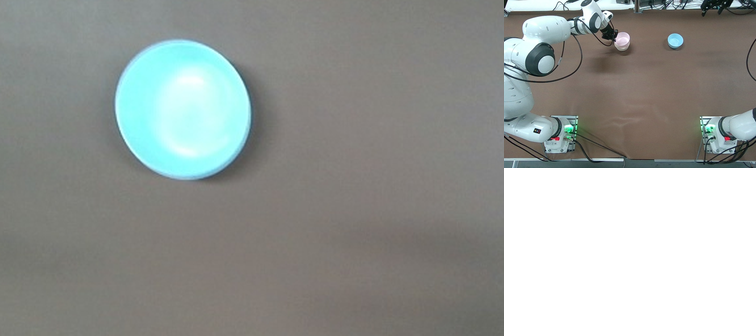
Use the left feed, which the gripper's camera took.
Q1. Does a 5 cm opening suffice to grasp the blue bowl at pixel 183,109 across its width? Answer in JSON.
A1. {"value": false}

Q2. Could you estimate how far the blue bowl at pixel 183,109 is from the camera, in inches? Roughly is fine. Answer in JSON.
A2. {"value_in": 19}

